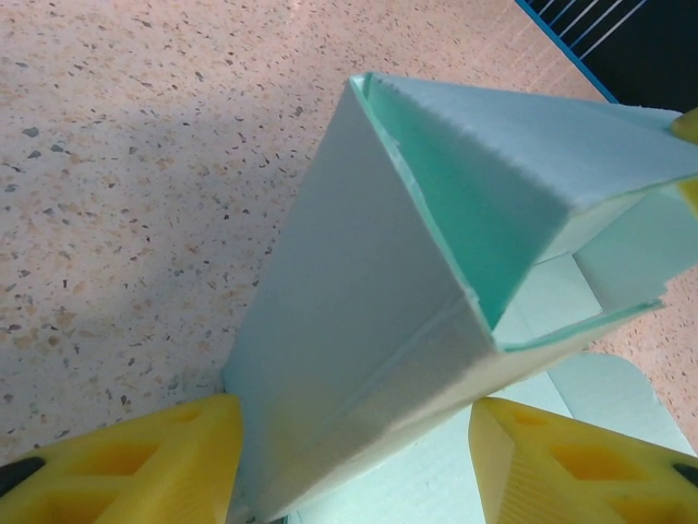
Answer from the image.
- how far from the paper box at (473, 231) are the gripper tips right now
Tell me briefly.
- The distance separating the paper box at (473, 231) from the fingertips is 6 cm.
